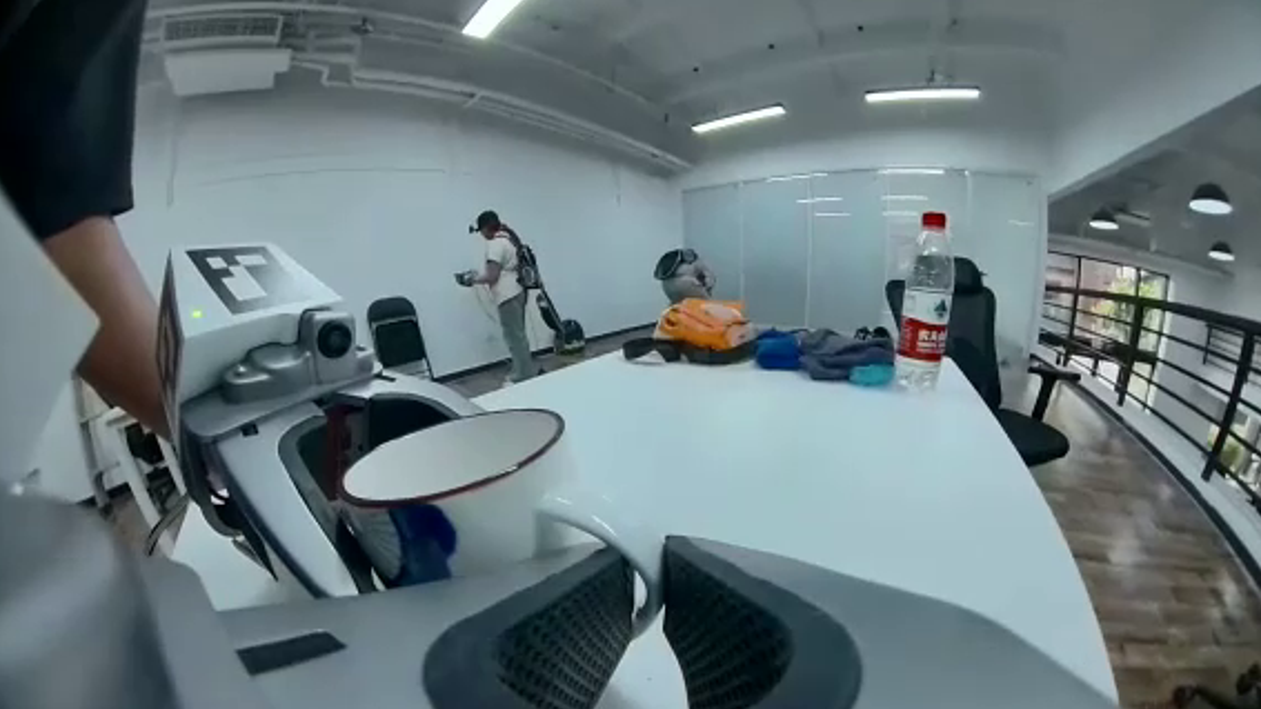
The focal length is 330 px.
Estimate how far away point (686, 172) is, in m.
5.524
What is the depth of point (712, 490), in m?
0.243
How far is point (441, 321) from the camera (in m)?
3.337
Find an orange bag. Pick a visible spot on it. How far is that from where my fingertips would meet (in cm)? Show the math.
Where the fingertips would meet: pixel (627, 532), depth ≈ 10.7 cm
Orange bag: pixel (697, 323), depth ≈ 56.0 cm
Forward = object depth - fingertip depth = 56.0 - 10.7 = 45.3 cm
Right of the fingertips ≈ 8.9 cm
Down from the fingertips ≈ -14.0 cm
Straight-line distance = sqrt(forward^2 + right^2 + down^2) = sqrt(45.3^2 + 8.9^2 + (-14.0)^2) = 48.2 cm
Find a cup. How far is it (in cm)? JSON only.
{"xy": [474, 492], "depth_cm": 8.9}
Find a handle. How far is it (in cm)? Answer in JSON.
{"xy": [590, 512], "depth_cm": 9.6}
